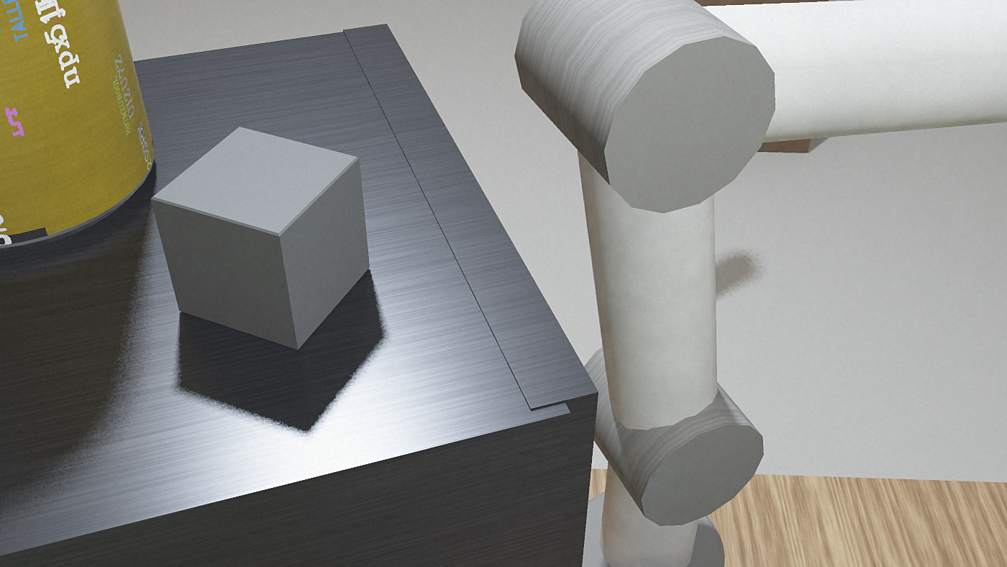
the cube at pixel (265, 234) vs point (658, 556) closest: The cube at pixel (265, 234)
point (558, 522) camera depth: 250 mm
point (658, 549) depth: 685 mm
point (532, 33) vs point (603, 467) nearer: Point (532, 33)
